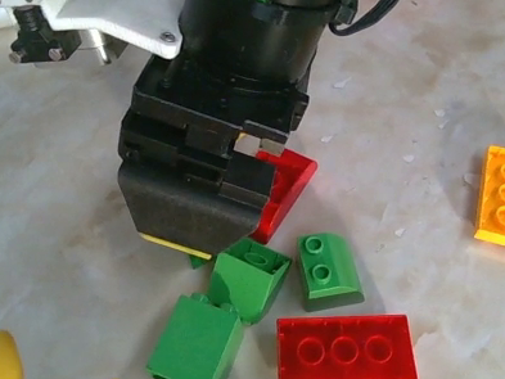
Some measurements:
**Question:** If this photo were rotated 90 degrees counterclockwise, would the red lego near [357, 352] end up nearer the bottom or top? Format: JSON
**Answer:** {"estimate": "top"}

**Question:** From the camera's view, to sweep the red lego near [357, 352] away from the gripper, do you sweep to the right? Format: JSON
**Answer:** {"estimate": "yes"}

